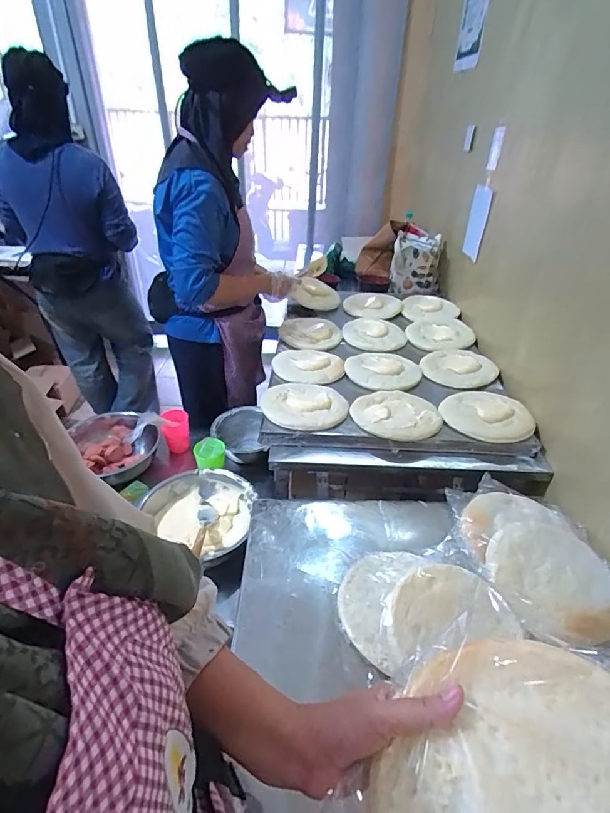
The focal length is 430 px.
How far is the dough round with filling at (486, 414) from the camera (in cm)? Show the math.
Endpoints: (437, 408), (535, 427)
True size ~ 23.1 cm
Apparent size = sqrt((535 - 437)**2 + (427 - 408)**2) = 100 px
Distance = focal length * true size / apparent size = 430 * 23.1 / 100 = 99.3 cm
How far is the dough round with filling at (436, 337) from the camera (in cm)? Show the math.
Endpoints: (406, 336), (474, 334)
True size ~ 22.0 cm
Apparent size = sqrt((474 - 406)**2 + (336 - 334)**2) = 68 px
Distance = focal length * true size / apparent size = 430 * 22.0 / 68 = 139.1 cm
